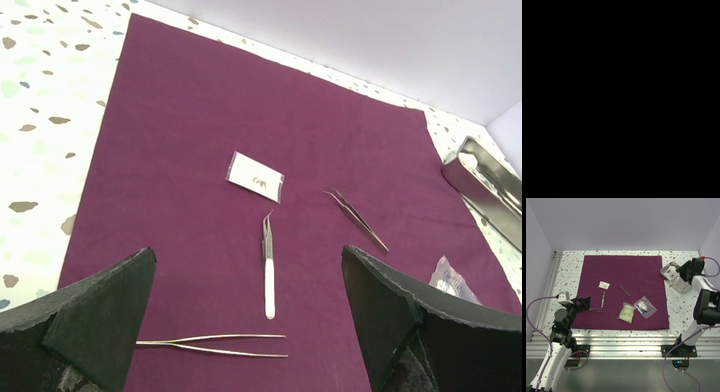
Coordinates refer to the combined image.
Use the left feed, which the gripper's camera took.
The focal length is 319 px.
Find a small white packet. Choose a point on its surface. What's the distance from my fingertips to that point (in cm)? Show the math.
Where the fingertips would meet: pixel (248, 251), depth ~ 14.8 cm
Small white packet: pixel (254, 175), depth ~ 39.6 cm
Forward = object depth - fingertip depth = 39.6 - 14.8 = 24.8 cm
Right of the fingertips ~ -0.6 cm
Down from the fingertips ~ -5.4 cm
Straight-line distance = sqrt(forward**2 + right**2 + down**2) = sqrt(24.8**2 + (-0.6)**2 + (-5.4)**2) = 25.4 cm
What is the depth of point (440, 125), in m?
0.755
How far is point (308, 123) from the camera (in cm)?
51.1
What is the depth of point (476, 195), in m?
0.579
